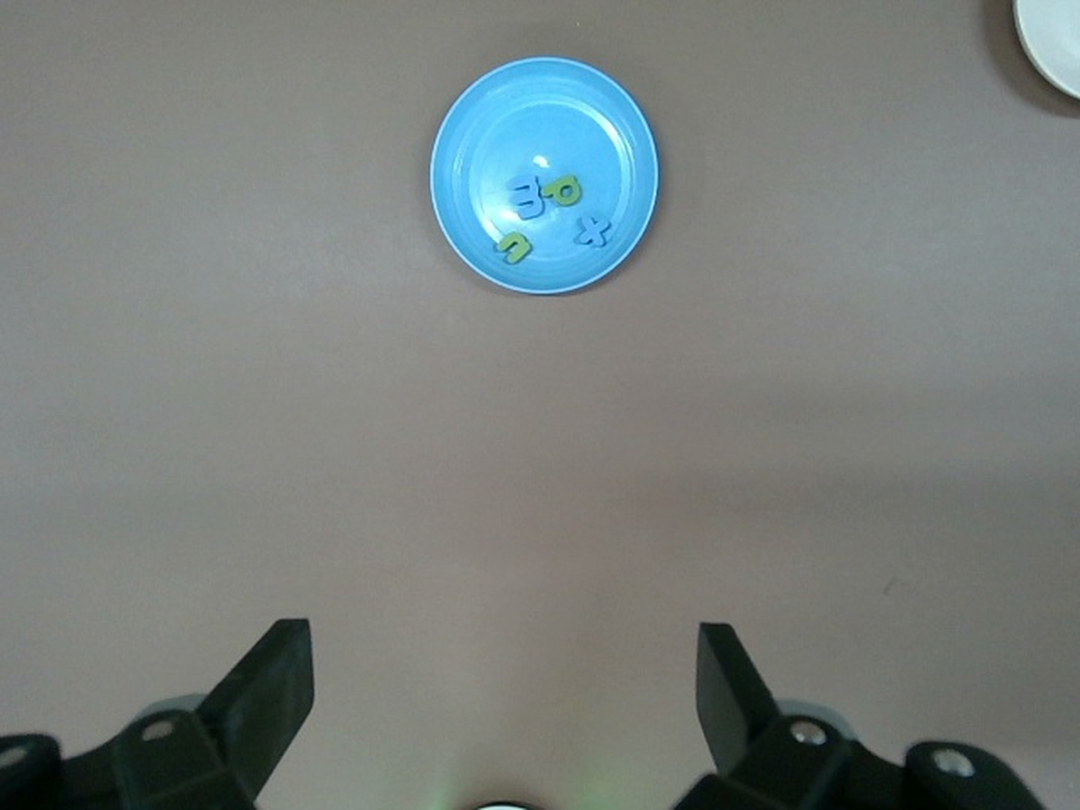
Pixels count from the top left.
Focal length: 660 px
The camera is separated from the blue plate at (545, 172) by 59 centimetres.
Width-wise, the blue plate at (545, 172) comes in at 20 centimetres.
